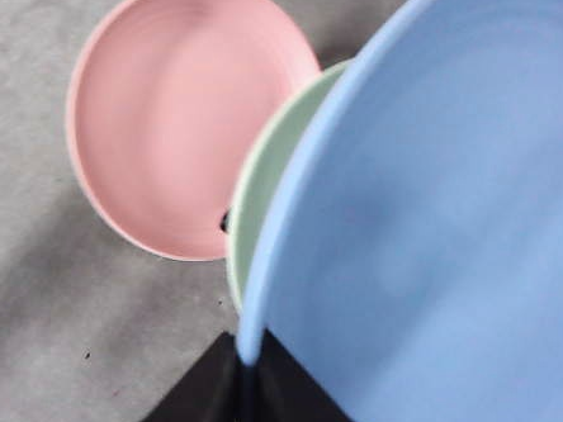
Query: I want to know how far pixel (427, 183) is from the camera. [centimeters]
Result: around 14.9 cm
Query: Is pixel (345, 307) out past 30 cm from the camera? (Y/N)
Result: N
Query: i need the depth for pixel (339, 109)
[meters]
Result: around 0.102 m
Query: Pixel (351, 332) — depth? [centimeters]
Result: around 14.9 cm
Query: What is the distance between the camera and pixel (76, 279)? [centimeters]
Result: around 49.7 cm
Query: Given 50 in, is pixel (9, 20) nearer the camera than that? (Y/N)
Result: Y
